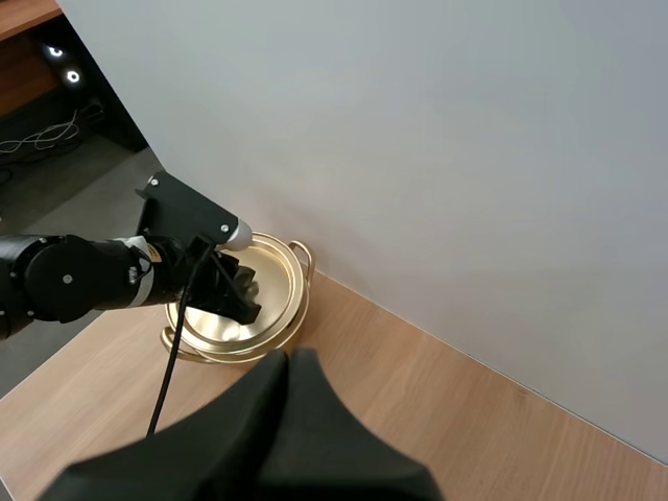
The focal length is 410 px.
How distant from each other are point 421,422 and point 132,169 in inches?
89.04

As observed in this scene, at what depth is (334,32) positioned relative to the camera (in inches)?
11.56

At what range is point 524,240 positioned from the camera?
32.1cm

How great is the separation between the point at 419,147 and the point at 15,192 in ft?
8.857

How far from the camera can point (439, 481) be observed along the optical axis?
426 mm

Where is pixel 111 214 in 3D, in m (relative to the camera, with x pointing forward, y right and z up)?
(2.014, -1.130, 0.202)

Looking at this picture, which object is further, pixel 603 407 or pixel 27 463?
pixel 27 463

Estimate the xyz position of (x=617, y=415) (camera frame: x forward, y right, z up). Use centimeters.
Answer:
(40.2, 28.2, -16.2)

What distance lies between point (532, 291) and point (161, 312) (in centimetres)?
51.5

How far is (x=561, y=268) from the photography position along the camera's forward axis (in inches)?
12.46

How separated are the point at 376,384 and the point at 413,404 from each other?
51mm

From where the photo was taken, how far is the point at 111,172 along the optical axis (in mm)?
2252

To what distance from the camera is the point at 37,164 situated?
94.84 inches

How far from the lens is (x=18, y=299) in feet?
0.835

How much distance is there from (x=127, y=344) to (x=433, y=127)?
524 mm

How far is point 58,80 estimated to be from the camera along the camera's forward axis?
2352 millimetres

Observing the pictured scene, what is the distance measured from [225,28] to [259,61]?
40 mm

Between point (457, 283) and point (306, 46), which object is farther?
point (457, 283)

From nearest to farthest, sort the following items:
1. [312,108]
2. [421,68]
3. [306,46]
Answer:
[421,68], [306,46], [312,108]

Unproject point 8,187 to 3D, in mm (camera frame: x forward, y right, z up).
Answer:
(2296, -1879, 387)

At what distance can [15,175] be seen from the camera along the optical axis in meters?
2.358

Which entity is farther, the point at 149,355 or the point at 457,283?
the point at 149,355

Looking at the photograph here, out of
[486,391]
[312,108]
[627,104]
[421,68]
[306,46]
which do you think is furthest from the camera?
[486,391]
